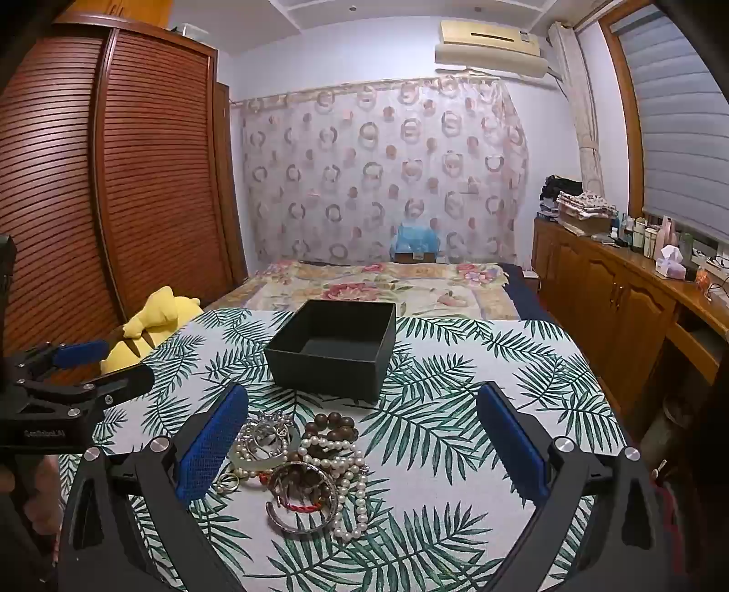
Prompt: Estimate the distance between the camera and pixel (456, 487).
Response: From the viewpoint of this photo, pixel (456, 487) is 18.9cm away.

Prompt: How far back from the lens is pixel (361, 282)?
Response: The estimated depth of pixel (361, 282) from the camera is 138.9cm.

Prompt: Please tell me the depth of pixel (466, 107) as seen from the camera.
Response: Judging by eye, pixel (466, 107) is 161.0cm from the camera.

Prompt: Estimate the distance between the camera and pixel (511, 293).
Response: Pixel (511, 293) is at a depth of 116.1cm.

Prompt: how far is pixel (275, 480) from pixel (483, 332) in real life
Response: The actual distance between pixel (483, 332) and pixel (275, 480) is close to 33.5cm.

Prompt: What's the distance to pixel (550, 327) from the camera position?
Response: From the lens, pixel (550, 327) is about 37.4cm away.

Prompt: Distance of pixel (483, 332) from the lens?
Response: The range from the camera to pixel (483, 332) is 38.9cm.

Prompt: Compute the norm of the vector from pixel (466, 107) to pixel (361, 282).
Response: The distance separating pixel (466, 107) and pixel (361, 282) is roughly 159.8cm.

